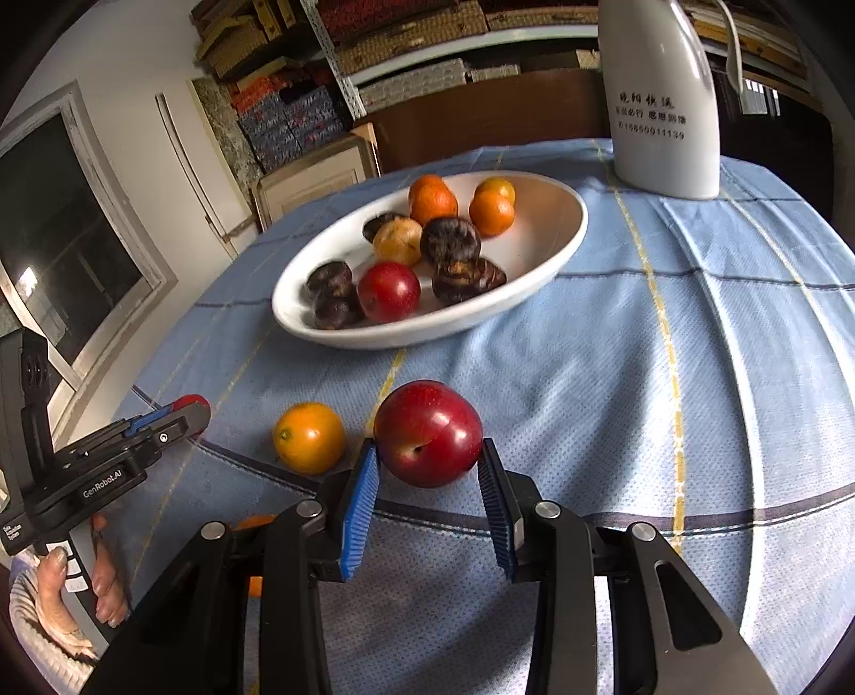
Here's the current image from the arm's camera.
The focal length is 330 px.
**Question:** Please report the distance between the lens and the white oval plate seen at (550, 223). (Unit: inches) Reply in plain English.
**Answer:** From where the picture was taken, the white oval plate seen at (550, 223) is about 9 inches away.

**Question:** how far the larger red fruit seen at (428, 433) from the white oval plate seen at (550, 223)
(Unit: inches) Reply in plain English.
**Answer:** The distance separating the larger red fruit seen at (428, 433) and the white oval plate seen at (550, 223) is roughly 8 inches.

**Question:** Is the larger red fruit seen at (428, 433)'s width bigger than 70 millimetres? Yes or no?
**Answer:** No.

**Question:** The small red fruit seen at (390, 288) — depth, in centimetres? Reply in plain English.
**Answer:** From where the picture was taken, the small red fruit seen at (390, 288) is about 19 centimetres away.

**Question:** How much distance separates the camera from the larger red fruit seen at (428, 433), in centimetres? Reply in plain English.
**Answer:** The larger red fruit seen at (428, 433) is at a depth of 11 centimetres.

